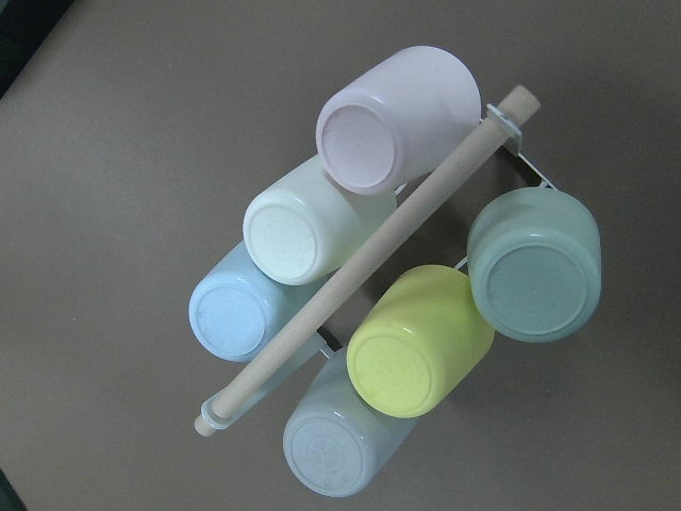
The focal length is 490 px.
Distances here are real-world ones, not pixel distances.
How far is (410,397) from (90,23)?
0.478 meters

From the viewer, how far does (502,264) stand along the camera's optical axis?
234mm

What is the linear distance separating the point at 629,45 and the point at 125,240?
472mm

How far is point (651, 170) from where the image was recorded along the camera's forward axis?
1.143ft

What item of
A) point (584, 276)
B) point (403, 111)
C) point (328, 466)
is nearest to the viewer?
point (584, 276)

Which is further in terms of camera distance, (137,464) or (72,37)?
(137,464)

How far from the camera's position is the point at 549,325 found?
23.3 centimetres

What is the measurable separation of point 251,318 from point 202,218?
215mm

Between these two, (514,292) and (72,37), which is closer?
(514,292)

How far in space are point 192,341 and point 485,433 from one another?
28.9 cm

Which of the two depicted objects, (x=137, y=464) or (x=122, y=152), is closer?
(x=122, y=152)

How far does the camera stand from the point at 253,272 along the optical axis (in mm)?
288

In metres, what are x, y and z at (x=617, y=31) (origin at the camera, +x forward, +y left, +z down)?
(0.346, -0.194, -0.159)

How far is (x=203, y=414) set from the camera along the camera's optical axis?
0.931 ft

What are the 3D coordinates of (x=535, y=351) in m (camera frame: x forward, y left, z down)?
(0.389, -0.153, 0.073)

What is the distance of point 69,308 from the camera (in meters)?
0.544

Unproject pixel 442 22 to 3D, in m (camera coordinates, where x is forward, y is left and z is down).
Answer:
(0.383, -0.078, -0.183)

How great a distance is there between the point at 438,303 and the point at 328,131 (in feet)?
0.366

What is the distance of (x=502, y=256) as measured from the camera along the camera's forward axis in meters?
0.233

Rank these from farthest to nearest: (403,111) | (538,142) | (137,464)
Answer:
(137,464), (538,142), (403,111)

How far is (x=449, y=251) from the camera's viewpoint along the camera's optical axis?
1.325ft

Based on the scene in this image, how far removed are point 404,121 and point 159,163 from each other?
1.047 feet

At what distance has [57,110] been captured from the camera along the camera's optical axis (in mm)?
517
